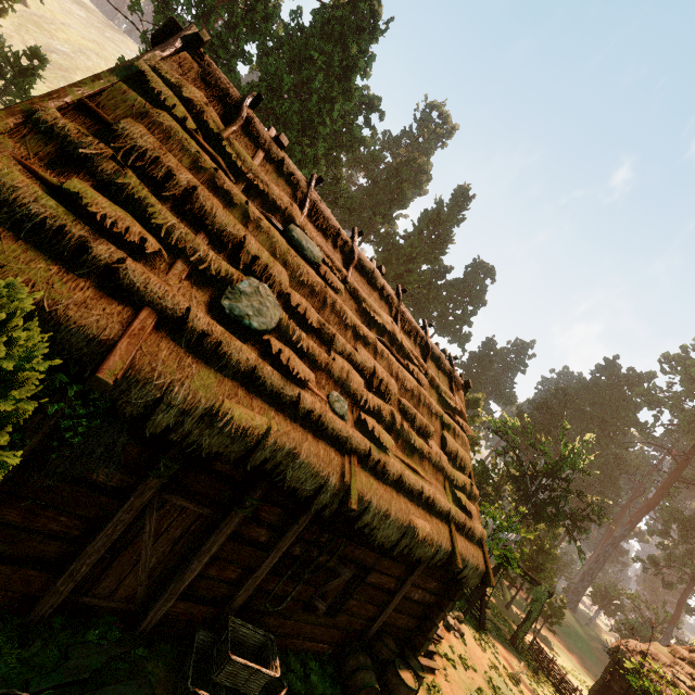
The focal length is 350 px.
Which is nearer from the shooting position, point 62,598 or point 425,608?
point 62,598

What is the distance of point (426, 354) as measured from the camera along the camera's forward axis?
35.4 ft

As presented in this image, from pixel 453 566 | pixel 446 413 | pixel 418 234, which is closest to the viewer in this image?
pixel 453 566

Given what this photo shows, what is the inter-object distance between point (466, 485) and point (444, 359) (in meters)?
3.98

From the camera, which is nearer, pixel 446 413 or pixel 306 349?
pixel 306 349

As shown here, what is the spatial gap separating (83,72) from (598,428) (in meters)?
99.5

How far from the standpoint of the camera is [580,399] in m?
58.3

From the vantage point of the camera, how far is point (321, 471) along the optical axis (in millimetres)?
5445

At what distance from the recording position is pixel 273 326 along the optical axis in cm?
545

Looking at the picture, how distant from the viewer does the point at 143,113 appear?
4.90 meters

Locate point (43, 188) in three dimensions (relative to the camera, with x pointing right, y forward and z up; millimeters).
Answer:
(-3081, 3527, 1615)

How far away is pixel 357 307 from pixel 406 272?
128 feet

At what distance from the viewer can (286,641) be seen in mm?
6766

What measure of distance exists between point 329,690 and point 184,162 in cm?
982

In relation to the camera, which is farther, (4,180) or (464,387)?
(464,387)

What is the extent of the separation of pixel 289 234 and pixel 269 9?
29.6 m

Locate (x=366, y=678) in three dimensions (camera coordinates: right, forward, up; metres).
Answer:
(0.38, 7.03, -6.69)

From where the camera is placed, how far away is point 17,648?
13.1 ft

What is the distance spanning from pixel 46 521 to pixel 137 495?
95cm

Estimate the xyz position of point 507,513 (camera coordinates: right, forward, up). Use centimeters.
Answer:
(1790, 3884, -1851)

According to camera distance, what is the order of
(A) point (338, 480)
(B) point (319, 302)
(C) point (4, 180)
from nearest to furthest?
(C) point (4, 180)
(A) point (338, 480)
(B) point (319, 302)

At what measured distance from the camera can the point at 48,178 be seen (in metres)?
3.57

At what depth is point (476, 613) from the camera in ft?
61.9
